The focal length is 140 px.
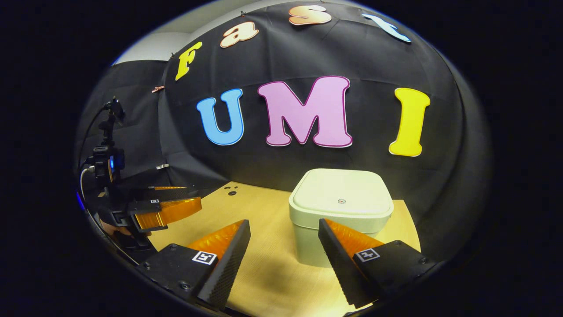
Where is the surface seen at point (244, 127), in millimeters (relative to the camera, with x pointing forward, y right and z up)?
(611, -169, 187)

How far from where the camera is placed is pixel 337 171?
0.359 meters

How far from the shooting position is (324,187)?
284 millimetres

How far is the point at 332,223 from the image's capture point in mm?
130

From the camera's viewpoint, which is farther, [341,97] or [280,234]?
[280,234]

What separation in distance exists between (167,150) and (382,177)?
1271 millimetres

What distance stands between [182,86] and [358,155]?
1.033 metres

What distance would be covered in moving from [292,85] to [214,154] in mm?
607

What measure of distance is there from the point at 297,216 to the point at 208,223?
1.622 ft

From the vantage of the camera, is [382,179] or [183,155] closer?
[382,179]

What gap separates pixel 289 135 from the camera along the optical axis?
1.814 ft

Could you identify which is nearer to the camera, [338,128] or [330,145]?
[338,128]

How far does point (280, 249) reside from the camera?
0.384m

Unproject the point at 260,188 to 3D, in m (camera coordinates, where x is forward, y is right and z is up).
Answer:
(0.822, -0.129, -0.169)

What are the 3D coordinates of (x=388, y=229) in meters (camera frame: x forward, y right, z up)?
(0.367, 0.410, -0.285)

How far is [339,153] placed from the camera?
51.5 cm

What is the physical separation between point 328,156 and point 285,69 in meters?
0.421

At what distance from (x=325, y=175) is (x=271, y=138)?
33.0cm

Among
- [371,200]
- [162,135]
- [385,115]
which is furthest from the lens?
[162,135]

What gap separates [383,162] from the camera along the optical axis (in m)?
0.454

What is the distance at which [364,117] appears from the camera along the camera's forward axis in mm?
405

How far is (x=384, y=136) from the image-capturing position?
1.326 feet

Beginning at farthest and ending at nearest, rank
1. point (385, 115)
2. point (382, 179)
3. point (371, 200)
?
1. point (382, 179)
2. point (385, 115)
3. point (371, 200)
